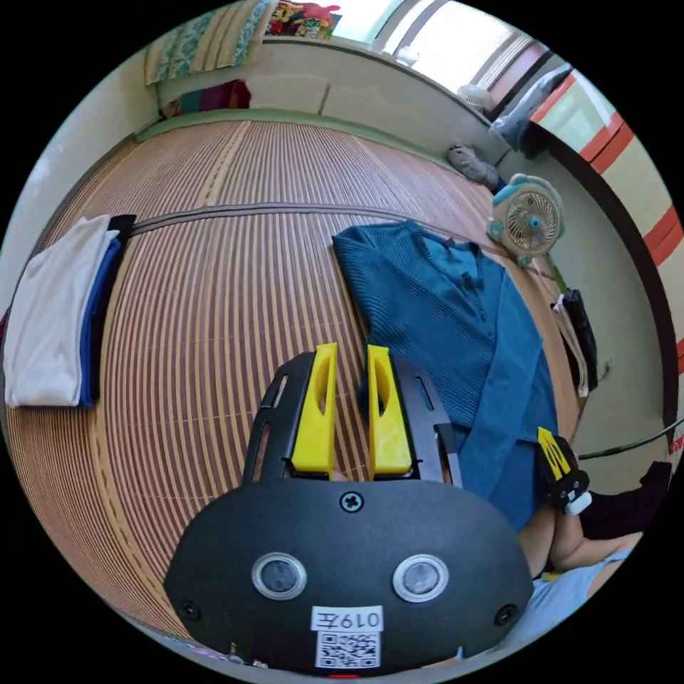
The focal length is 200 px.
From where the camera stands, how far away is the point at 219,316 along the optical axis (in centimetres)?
20.4

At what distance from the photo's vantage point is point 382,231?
0.323 m

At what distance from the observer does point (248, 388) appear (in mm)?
190

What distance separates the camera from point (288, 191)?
1.043 feet

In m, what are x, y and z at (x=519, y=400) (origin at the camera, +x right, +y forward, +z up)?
(0.377, 0.327, -0.113)

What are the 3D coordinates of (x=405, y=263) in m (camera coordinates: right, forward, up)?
(0.102, 0.319, 0.146)

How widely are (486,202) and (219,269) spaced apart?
150.5cm

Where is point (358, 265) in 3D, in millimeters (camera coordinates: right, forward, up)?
(18, 267, 116)

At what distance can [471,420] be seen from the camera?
25.8cm

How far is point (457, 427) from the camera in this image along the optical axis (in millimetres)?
248

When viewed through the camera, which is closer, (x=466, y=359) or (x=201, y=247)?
(x=201, y=247)

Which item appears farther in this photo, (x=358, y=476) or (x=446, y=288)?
(x=446, y=288)

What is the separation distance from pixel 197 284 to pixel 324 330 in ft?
0.581

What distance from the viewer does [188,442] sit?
15.0 cm

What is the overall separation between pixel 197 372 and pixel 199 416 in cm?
4.6

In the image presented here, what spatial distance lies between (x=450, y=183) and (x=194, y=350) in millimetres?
1264

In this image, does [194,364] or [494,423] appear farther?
[494,423]

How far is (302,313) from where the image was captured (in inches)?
9.35

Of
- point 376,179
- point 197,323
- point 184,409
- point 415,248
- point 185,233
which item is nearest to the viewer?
point 184,409

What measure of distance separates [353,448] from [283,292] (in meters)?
0.203

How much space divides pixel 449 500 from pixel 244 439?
0.189 meters

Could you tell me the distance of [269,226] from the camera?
27.2cm

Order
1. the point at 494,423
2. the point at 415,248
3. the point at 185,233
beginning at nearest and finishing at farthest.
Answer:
1. the point at 185,233
2. the point at 494,423
3. the point at 415,248
